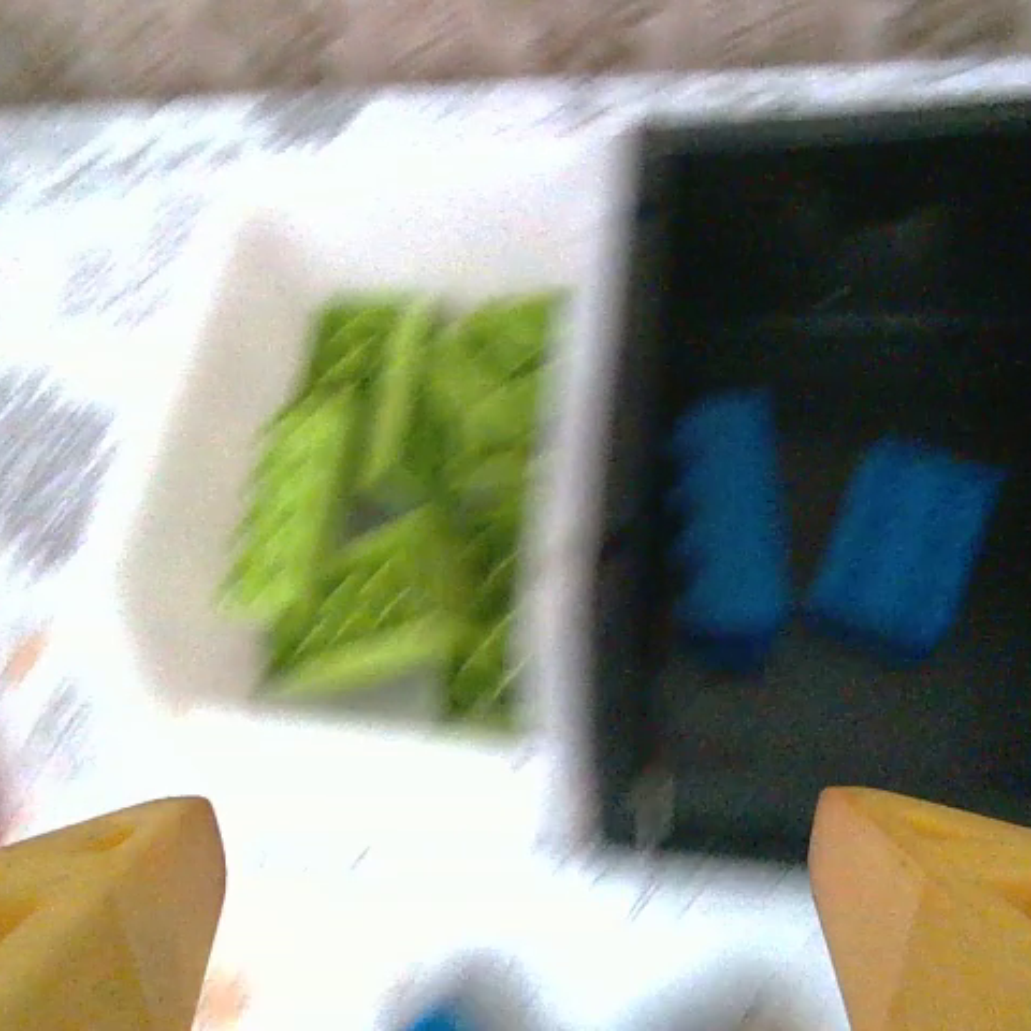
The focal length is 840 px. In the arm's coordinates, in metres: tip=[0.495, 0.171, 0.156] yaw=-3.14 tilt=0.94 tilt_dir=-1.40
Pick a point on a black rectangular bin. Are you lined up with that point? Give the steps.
Black rectangular bin: at (946, 278)
Going straight down, the gripper lands at: (637, 901)
Offset right in the picture ≈ 0.106 m
Offset up in the picture ≈ 0.160 m
Picture right, in the arm's axes = (cos(yaw), sin(yaw)) = (cos(-3.14), sin(-3.14)) = (-1.000, -0.002)
Picture up, in the arm's axes = (-sin(yaw), cos(yaw)) = (0.002, -1.000)
Move = offset right × picture right + offset up × picture up = 0.106 × (-1.000, -0.002) + 0.160 × (0.002, -1.000) = (-0.106, -0.160) m
Target = tip + move = (0.495, 0.171) + (-0.106, -0.160) = (0.389, 0.011) m
Length of the move = √((-0.106)² + (-0.160)²) = 0.192 m
Lined up (within 0.02 m)? 0.192 ≥ 0.02, so no
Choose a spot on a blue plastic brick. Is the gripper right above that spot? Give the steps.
Blue plastic brick: at (894, 574)
Going straight down, the gripper lands at: (637, 901)
Offset right in the picture ≈ 0.073 m
Offset up in the picture ≈ 0.071 m
Picture right, in the arm's axes = (cos(yaw), sin(yaw)) = (cos(-3.14), sin(-3.14)) = (-1.000, -0.002)
Picture up, in the arm's axes = (-sin(yaw), cos(yaw)) = (0.002, -1.000)
Move = offset right × picture right + offset up × picture up = 0.073 × (-1.000, -0.002) + 0.071 × (0.002, -1.000) = (-0.073, -0.071) m
Target = tip + move = (0.495, 0.171) + (-0.073, -0.071) = (0.422, 0.100) m
Length of the move = √((-0.073)² + (-0.071)²) = 0.102 m
Lined up (within 0.02 m)? 0.102 ≥ 0.02, so no
